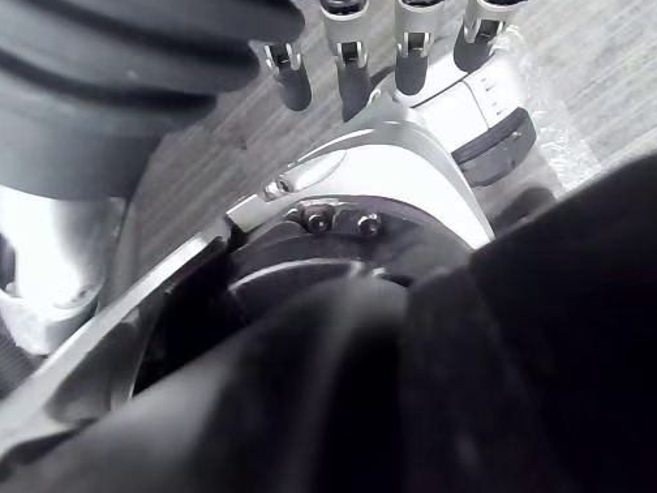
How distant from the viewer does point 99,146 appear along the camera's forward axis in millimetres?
72

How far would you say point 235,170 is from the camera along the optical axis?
713 mm

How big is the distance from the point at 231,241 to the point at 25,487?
0.163 feet

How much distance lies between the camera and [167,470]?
2.74 inches

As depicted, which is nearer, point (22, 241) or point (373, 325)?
point (373, 325)

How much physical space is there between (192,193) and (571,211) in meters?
0.741

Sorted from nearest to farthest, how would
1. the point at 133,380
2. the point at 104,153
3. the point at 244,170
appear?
the point at 133,380, the point at 104,153, the point at 244,170

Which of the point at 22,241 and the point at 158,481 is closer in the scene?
the point at 158,481

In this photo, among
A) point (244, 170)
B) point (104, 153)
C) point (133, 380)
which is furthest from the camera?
point (244, 170)

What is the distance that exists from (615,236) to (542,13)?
0.642 meters

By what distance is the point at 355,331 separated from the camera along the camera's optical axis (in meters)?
0.068

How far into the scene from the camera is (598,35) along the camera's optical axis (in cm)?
54.7

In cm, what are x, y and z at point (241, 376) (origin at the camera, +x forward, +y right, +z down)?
(6.4, -1.4, 2.1)

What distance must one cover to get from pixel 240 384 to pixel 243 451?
0.018m

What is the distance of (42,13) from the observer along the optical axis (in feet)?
0.168

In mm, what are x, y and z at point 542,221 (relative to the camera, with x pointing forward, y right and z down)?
(78, 43, -5)

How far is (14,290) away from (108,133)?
0.235 ft

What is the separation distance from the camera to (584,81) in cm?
56.8

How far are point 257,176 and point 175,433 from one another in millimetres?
667

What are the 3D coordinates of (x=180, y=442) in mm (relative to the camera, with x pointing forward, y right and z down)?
(70, -26, 34)

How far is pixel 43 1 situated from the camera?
0.050 metres

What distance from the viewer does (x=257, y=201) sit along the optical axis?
13.6cm

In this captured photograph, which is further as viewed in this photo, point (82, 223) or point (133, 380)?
point (82, 223)
